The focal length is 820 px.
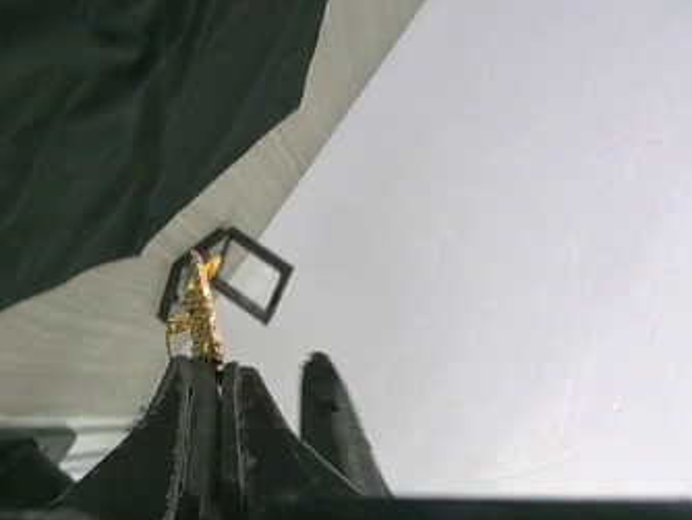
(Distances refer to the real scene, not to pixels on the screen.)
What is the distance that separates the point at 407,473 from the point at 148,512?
29.68 inches

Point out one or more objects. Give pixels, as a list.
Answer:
- brooch (197,318)

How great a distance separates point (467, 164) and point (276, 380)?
0.29 meters

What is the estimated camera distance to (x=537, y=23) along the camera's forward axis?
87.6 cm

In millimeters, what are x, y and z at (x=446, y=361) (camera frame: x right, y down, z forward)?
(97, 101, 822)

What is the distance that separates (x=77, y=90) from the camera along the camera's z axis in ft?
1.25

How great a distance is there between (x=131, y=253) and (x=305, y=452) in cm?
44.3

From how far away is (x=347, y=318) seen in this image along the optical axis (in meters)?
0.83

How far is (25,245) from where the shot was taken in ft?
1.36

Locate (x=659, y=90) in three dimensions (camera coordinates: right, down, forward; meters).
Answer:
(0.307, -0.168, 0.856)

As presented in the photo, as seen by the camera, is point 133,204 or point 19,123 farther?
point 133,204

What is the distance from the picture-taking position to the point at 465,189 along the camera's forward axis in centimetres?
85.0

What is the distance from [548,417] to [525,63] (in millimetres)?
358

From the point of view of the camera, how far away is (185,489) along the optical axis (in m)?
0.09

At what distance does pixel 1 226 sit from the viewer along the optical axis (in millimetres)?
384

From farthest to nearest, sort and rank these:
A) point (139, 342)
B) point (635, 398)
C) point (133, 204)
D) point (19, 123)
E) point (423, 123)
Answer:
1. point (423, 123)
2. point (635, 398)
3. point (139, 342)
4. point (133, 204)
5. point (19, 123)

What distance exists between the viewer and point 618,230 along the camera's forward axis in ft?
2.74

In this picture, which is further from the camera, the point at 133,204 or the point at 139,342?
the point at 139,342
